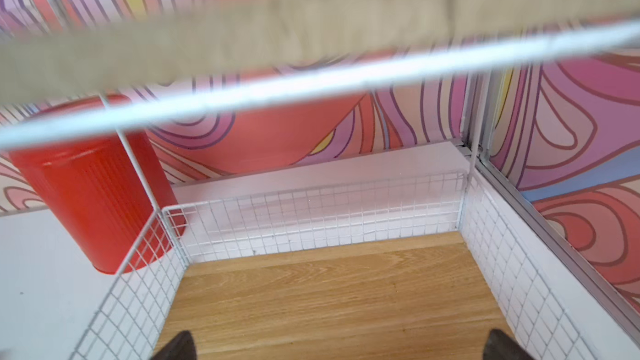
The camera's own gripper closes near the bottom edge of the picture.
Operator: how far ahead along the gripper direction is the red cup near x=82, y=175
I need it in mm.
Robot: 185
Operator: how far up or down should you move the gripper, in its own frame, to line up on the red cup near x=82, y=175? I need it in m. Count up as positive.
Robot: -0.039
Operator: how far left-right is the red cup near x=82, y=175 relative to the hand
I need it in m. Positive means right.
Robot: -0.223
